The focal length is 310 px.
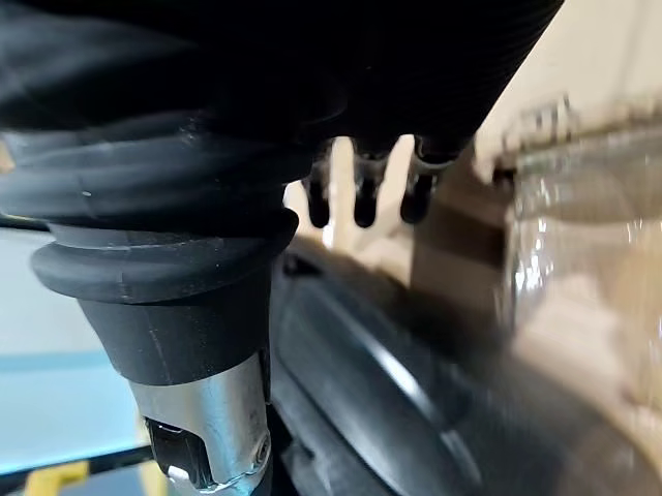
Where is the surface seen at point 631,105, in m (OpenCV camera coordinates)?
(0.089, -0.045, 0.089)

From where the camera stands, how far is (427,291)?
0.501ft

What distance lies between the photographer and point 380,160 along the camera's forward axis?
0.381 feet

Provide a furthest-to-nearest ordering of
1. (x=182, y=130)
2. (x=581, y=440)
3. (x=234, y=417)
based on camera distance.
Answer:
(x=581, y=440)
(x=234, y=417)
(x=182, y=130)

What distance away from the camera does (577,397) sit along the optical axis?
0.347 feet

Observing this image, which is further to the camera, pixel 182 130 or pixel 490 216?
pixel 490 216

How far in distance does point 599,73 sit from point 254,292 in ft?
0.392

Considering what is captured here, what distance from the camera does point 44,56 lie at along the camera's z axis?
0.116 feet

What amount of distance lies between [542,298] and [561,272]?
0.011 m

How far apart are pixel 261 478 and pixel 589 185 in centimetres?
13.3

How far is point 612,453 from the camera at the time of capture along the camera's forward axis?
0.097 m

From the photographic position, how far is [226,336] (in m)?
0.062

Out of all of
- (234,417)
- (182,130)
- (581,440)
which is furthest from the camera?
(581,440)

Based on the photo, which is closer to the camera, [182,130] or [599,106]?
[182,130]

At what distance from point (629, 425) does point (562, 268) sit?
0.051 metres

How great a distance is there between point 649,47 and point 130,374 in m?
0.152

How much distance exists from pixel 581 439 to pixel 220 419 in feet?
0.379

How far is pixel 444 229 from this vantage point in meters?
0.144

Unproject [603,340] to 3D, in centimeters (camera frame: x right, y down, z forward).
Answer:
(8.9, 2.5, 9.9)

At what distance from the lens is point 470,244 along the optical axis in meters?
0.134

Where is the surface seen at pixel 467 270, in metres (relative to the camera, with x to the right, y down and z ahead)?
(0.062, 0.004, 0.137)

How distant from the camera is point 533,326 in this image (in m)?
0.115
